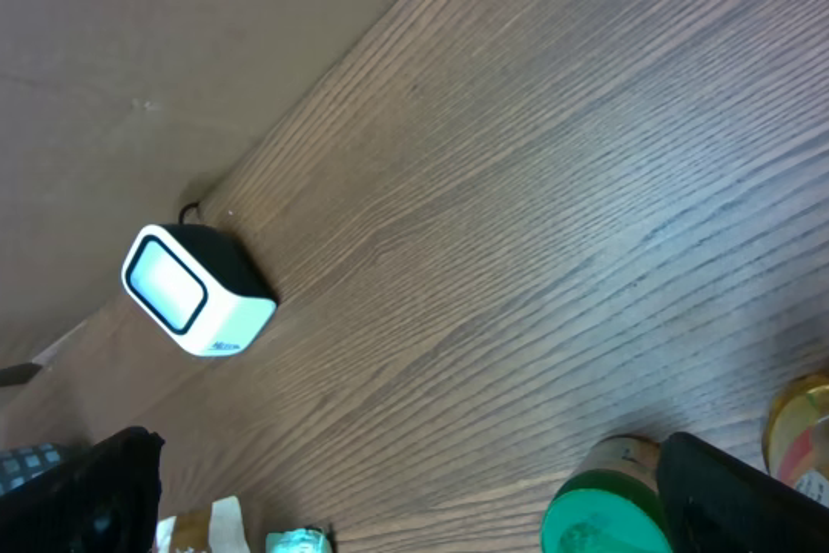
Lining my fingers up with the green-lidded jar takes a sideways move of 0.089 m to the right.
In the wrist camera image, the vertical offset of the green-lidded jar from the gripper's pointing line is 0.137 m down.
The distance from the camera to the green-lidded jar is 0.243 m.
